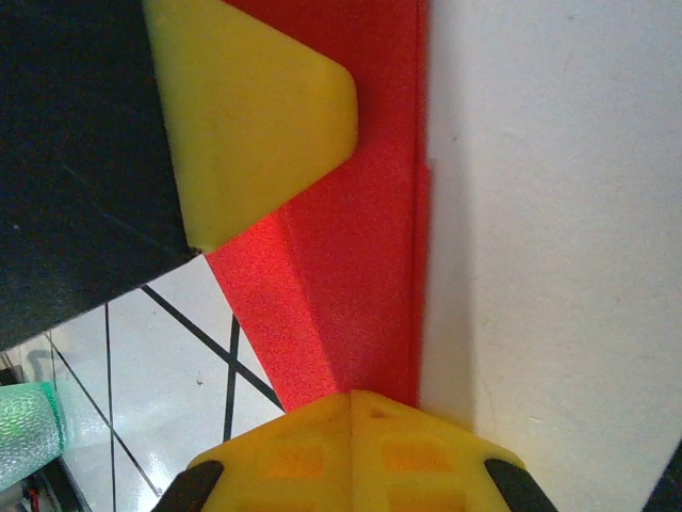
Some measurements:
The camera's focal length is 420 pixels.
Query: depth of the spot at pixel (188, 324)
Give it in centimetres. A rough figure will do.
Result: about 15 centimetres
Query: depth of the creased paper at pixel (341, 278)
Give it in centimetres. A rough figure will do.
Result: about 9 centimetres
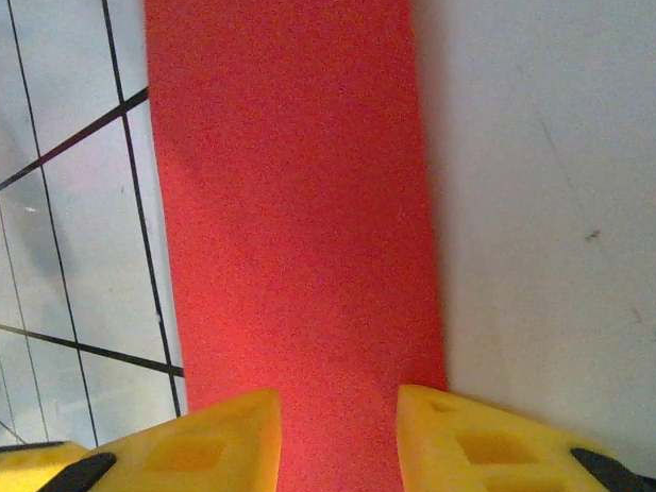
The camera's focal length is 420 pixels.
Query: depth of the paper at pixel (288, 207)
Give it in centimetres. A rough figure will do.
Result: about 10 centimetres
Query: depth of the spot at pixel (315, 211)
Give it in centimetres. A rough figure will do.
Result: about 10 centimetres
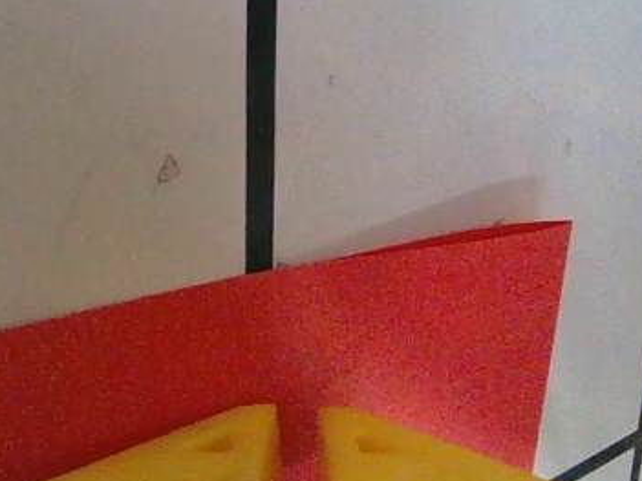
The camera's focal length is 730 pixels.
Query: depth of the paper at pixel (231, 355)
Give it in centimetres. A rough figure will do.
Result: about 9 centimetres
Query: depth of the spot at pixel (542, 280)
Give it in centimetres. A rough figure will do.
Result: about 12 centimetres
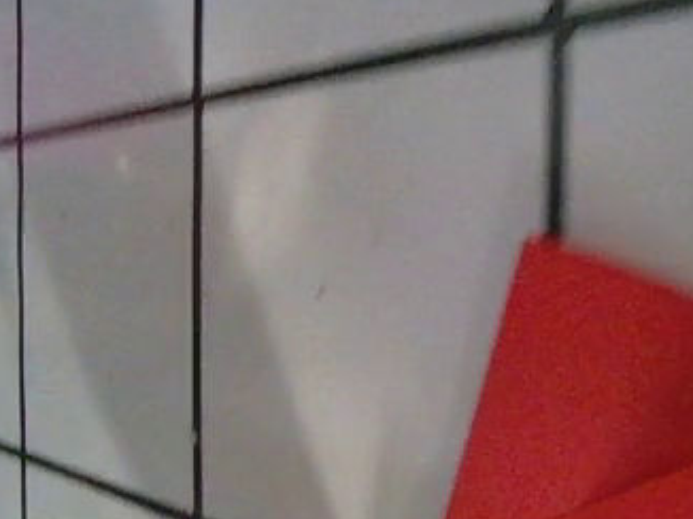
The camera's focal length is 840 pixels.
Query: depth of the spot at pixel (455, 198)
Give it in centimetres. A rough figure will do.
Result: about 14 centimetres
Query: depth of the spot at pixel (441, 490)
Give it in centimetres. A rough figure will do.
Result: about 15 centimetres
